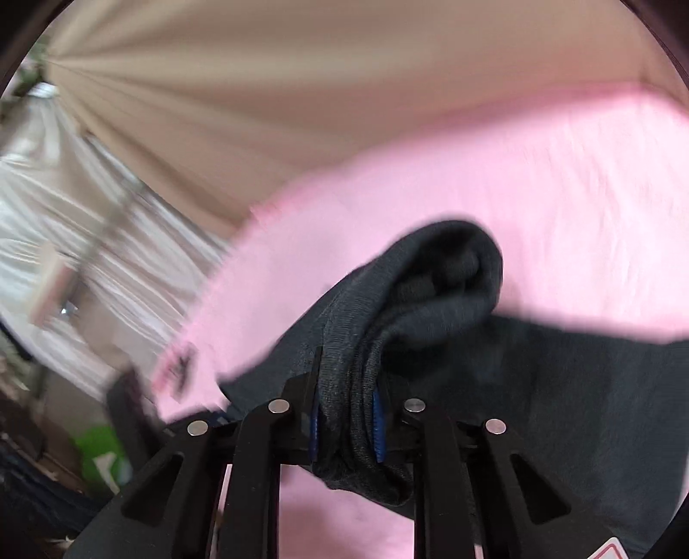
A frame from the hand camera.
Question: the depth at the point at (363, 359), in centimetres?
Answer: 10

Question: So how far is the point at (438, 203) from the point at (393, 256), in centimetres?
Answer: 26

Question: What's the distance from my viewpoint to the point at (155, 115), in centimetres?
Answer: 42

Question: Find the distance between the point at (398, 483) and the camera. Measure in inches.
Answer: 3

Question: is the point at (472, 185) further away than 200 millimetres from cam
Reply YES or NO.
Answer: YES

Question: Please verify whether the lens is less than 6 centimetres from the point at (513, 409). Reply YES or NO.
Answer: NO

